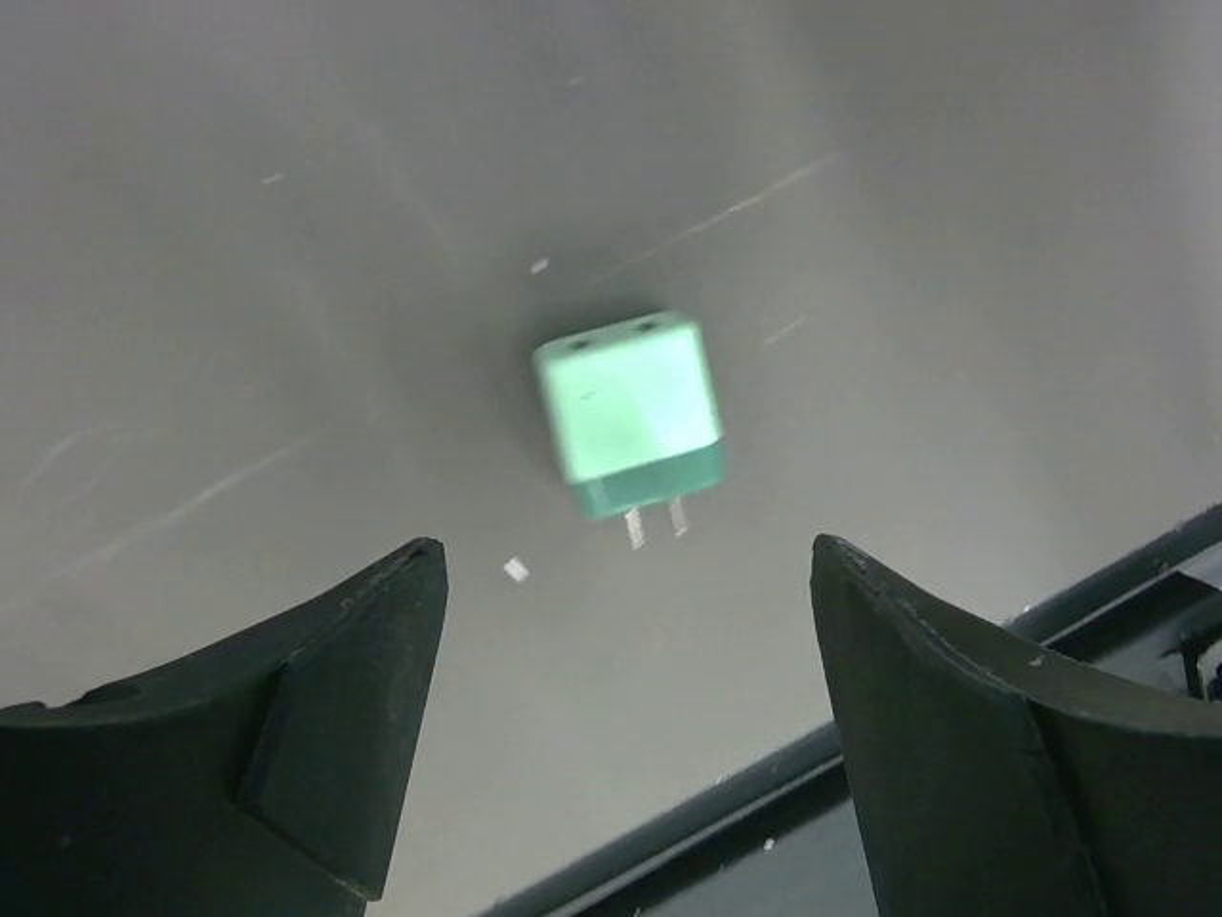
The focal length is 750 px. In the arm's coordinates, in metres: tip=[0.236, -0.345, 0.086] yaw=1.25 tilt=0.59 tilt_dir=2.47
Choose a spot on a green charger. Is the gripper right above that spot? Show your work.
Green charger: pixel (631, 402)
Going straight down, the gripper lands at: (588, 481)
Error right in the picture ≈ 0.011 m
Error up in the picture ≈ 0.021 m
Picture right, in the arm's axes = (cos(yaw), sin(yaw)) = (cos(1.25), sin(1.25)) = (0.315, 0.949)
Picture up, in the arm's axes = (-sin(yaw), cos(yaw)) = (-0.949, 0.315)
Move = error right · picture right + error up · picture up = 0.011 · (0.315, 0.949) + 0.021 · (-0.949, 0.315) = (-0.016, 0.017) m
Target = tip + move = (0.236, -0.345) + (-0.016, 0.017) = (0.220, -0.328) m
Length of the move = √((-0.016)² + 0.017²) = 0.023 m
Lined up (within 0.02 m)? 0.023 ≥ 0.02, so no
